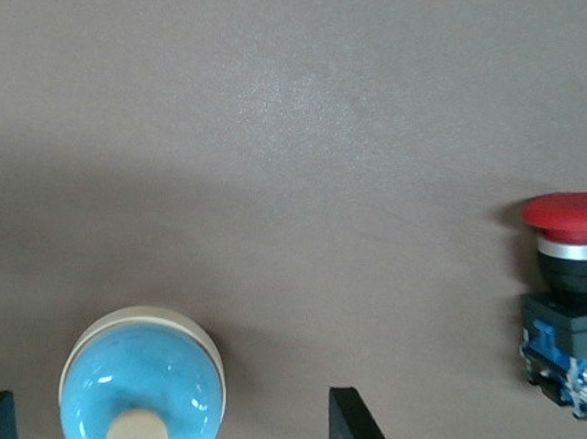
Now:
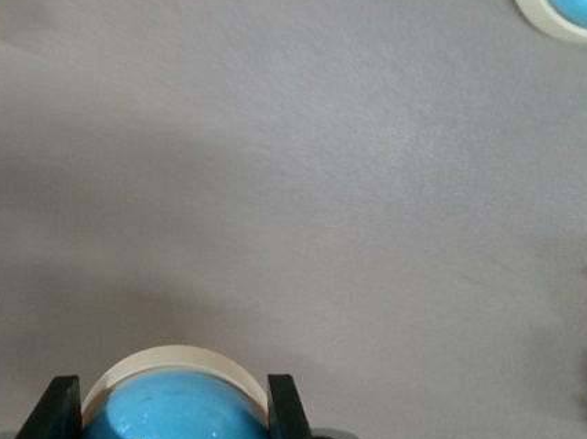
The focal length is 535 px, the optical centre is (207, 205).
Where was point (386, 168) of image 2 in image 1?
[259, 125]
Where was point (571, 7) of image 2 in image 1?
out of view
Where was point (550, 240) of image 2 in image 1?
[445, 185]
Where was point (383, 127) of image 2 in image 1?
[250, 81]
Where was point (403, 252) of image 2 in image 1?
[289, 214]
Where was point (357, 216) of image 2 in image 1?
[235, 180]
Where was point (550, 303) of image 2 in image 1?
[455, 253]
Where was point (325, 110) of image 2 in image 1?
[186, 70]
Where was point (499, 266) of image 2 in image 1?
[395, 218]
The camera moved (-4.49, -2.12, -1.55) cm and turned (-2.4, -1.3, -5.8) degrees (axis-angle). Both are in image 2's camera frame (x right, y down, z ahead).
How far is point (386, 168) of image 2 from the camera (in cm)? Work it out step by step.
In image 1: (259, 125)
Lens distortion: small
Without the rotation = (259, 125) rotated by (2.4, 1.3, 5.8) degrees = (281, 108)
Parallax in x = 281 − 386 = -105 px
Pixels from centre = 281 − 207 = 74 px
Depth = (focal length × move right − pixels from centre × move ahead) / parallax = (535 × (-4.49) − 74 × (-1.55)) / (-105) = (-2402.15 − (-114.7)) / (-105) = -2287.45 / (-105) = 21.8 cm
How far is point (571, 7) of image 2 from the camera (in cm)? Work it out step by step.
In image 1: out of view, so can't triangulate
Depth ≈ 19.0 cm
